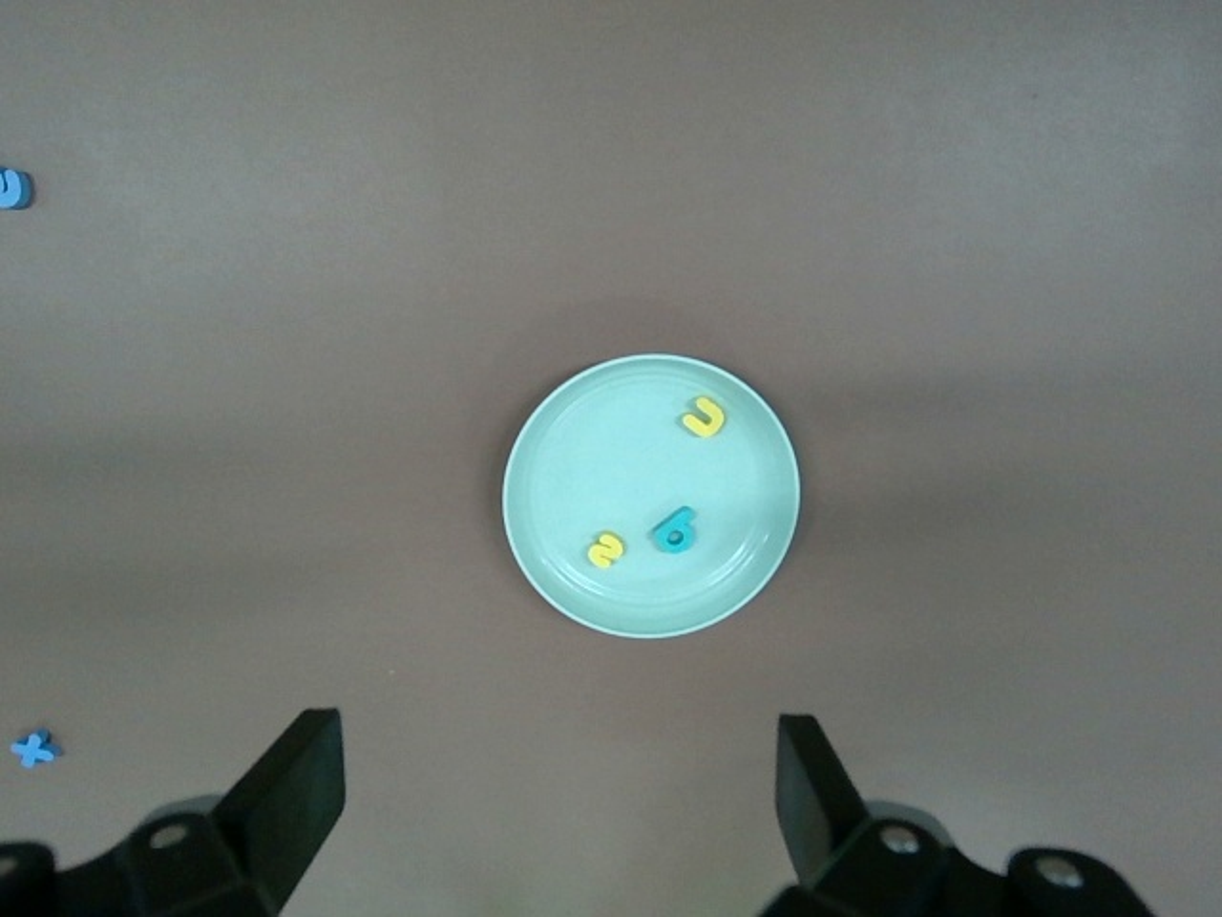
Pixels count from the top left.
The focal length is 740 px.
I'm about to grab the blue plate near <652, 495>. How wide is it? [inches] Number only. 7.8
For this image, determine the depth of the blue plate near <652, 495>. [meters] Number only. 0.513
